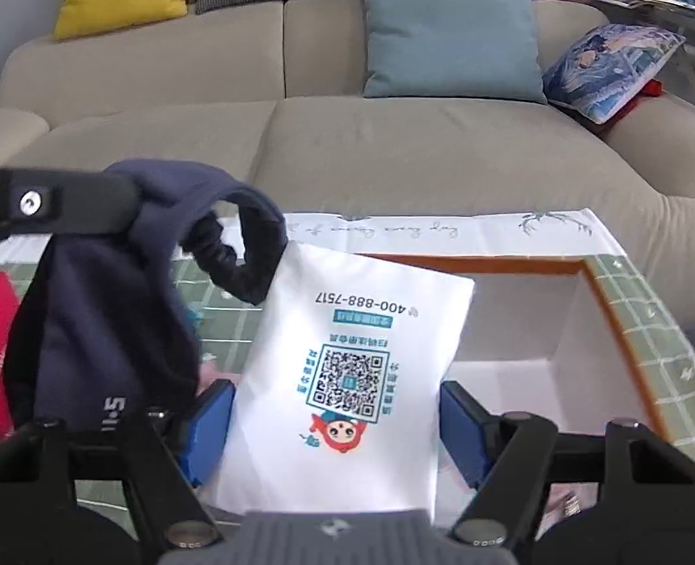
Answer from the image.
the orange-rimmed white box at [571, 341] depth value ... 39 cm
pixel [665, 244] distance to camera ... 72 cm
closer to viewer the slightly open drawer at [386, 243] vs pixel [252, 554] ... can't see any slightly open drawer
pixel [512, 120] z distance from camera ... 96 cm
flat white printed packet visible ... true
